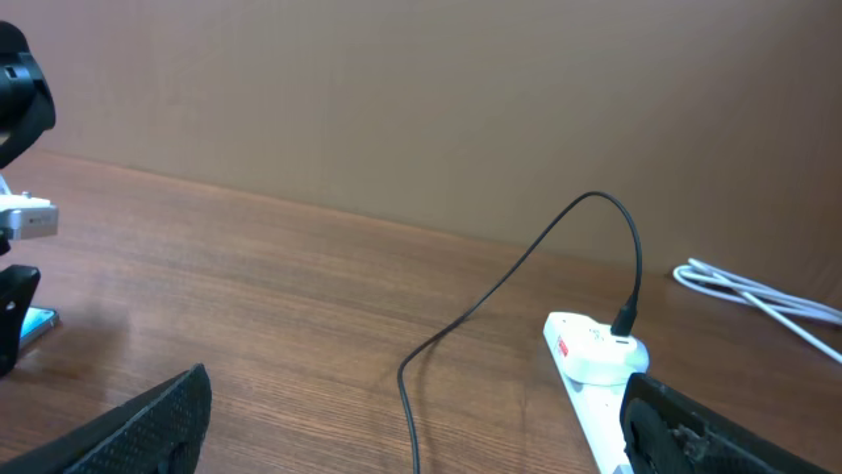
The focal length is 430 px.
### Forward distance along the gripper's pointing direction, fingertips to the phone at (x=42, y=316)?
0.211 m

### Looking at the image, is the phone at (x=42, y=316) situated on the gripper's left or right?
left

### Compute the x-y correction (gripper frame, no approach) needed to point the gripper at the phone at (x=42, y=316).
left: 0.306 m; down: 0.131 m

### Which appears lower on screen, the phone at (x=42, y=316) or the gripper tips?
the gripper tips

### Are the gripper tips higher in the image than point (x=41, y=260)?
no

